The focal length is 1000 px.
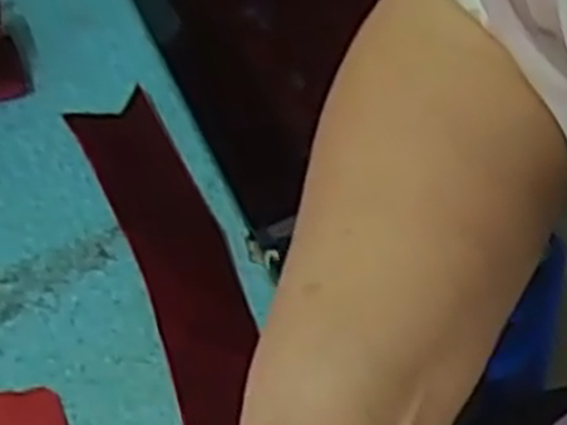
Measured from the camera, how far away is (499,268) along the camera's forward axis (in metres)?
0.30

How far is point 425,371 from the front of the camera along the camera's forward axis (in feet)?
0.90

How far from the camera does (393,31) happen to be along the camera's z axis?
329 millimetres

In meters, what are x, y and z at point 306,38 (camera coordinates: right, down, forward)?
(0.020, -0.143, 0.840)

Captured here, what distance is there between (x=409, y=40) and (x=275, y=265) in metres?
0.14

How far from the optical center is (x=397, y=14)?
0.34m

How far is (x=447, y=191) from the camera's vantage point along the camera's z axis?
29.3 centimetres

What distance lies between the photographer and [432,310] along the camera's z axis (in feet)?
0.91

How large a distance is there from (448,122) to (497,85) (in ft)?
0.06

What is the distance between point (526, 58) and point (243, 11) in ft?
1.84

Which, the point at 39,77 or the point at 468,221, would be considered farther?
the point at 39,77

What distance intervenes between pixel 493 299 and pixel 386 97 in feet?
0.23

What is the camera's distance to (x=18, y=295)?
0.42 m

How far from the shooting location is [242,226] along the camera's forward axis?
1.432 ft

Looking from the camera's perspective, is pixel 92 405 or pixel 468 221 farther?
pixel 92 405

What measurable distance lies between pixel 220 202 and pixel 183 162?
0.03m

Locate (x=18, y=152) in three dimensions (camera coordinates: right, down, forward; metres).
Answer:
(-0.123, -0.027, 0.476)

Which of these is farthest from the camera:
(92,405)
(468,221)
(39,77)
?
(39,77)

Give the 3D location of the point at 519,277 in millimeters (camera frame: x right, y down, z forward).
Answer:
(75, 21, 312)

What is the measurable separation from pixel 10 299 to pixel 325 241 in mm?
187

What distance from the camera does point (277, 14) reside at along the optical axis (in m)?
0.85

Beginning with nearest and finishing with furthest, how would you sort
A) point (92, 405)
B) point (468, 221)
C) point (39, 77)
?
point (468, 221)
point (92, 405)
point (39, 77)
